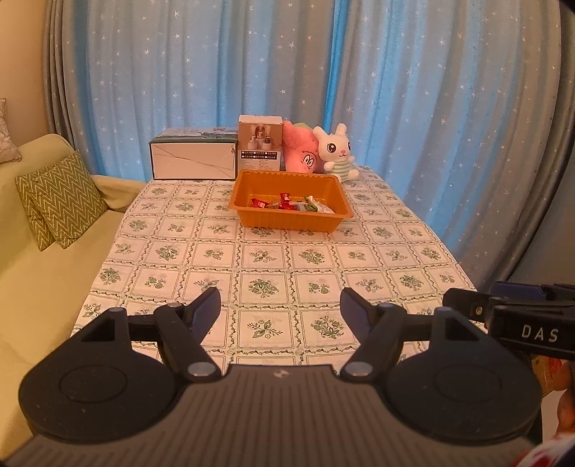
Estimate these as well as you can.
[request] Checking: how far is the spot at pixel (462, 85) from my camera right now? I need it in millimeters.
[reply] Measured from the camera, the spot at pixel (462, 85) is 761 mm away.
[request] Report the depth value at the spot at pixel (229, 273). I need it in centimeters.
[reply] The z-distance from the camera to the spot at pixel (229, 273) is 50.0 cm.
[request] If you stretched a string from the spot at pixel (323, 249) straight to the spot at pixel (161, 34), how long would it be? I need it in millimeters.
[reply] In the real scene, the spot at pixel (323, 249) and the spot at pixel (161, 34) are separated by 1106 mm, point to point.
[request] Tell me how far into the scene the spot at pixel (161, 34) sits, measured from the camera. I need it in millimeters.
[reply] Seen from the camera, the spot at pixel (161, 34) lies at a depth of 853 mm.
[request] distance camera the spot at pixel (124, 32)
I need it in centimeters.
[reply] The spot at pixel (124, 32) lies at roughly 85.5 cm from the camera.
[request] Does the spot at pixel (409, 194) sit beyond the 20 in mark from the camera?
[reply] Yep
